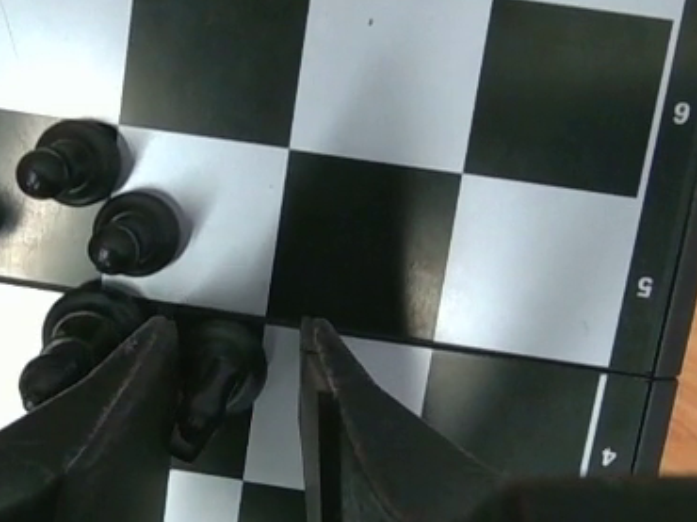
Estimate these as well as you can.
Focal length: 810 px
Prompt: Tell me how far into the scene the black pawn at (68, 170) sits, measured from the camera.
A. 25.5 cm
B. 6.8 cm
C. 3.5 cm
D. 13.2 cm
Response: D.

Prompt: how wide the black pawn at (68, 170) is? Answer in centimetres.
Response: 1.5 cm

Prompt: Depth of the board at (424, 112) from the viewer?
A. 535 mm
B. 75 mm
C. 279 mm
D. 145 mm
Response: D.

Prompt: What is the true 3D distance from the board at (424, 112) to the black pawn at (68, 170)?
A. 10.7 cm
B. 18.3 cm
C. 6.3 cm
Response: C.

